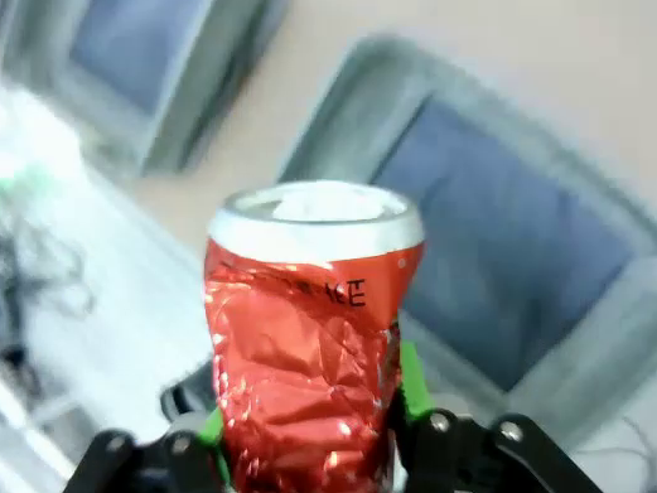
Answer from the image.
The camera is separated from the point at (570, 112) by 12.3 inches.
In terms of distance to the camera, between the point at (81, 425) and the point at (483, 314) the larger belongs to the point at (81, 425).
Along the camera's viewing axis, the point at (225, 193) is 17.0 inches out.
